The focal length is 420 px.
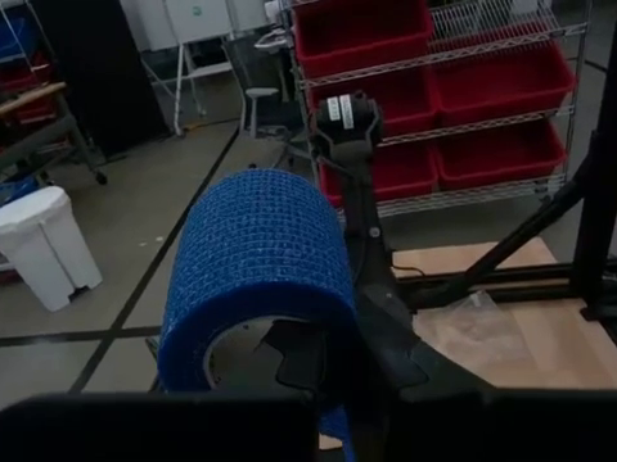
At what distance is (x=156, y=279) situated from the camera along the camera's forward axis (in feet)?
8.199

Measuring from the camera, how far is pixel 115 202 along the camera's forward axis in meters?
3.648

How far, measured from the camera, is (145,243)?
291.1 centimetres

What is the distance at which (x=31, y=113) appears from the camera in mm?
3713

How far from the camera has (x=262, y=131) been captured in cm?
326.8

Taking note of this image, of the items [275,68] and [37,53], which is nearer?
[275,68]

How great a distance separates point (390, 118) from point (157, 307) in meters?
1.566

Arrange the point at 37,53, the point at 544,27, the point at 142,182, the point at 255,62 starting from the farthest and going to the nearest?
1. the point at 37,53
2. the point at 142,182
3. the point at 255,62
4. the point at 544,27

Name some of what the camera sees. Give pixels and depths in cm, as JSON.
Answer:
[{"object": "roll", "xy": [259, 277], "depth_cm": 8.2}]

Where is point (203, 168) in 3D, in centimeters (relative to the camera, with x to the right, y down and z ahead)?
(-100.2, -59.4, 394.3)

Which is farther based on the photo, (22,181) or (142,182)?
(142,182)

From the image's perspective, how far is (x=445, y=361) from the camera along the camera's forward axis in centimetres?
6.7

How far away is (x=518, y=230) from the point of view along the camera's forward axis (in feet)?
2.254

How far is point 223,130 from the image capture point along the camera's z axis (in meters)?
4.925

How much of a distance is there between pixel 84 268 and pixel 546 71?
105.28 inches

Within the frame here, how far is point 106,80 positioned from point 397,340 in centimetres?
519.9

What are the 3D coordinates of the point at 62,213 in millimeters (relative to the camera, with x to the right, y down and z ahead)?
(-1377, -97, 2265)

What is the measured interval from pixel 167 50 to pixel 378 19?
3917 mm
